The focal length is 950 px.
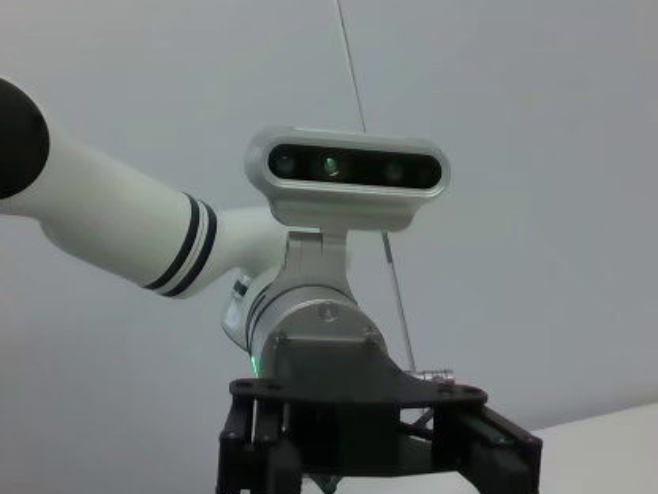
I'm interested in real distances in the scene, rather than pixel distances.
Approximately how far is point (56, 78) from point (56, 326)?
0.212m

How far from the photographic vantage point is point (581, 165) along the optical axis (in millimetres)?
835

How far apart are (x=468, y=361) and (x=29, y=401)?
0.381 metres

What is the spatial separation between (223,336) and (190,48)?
249 mm

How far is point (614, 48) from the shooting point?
2.698ft

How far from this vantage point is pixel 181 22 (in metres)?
0.809

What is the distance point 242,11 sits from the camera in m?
0.810

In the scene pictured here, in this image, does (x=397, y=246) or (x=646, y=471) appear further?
(x=397, y=246)

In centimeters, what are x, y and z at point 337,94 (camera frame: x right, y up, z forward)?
(0.7, 13.2, 81.9)

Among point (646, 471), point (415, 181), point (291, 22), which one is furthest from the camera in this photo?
point (291, 22)

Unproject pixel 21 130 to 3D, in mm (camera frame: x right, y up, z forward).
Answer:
(-147, 56, 461)

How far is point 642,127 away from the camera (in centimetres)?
83.2

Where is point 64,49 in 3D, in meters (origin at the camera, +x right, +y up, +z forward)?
(-0.224, 0.167, 0.808)

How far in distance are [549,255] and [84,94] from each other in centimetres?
42.6

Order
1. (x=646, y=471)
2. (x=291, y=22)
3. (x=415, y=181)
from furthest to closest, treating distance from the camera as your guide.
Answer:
(x=291, y=22) > (x=646, y=471) > (x=415, y=181)

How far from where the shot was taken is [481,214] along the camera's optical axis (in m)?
0.838

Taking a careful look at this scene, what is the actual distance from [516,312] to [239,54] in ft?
1.084

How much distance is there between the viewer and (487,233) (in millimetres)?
840

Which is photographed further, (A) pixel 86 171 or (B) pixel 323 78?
(B) pixel 323 78

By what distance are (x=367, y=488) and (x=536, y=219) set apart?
0.271 metres

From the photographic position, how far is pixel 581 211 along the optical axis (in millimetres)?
839

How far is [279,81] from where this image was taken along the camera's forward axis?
2.678 ft

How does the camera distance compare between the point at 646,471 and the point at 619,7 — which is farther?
the point at 619,7
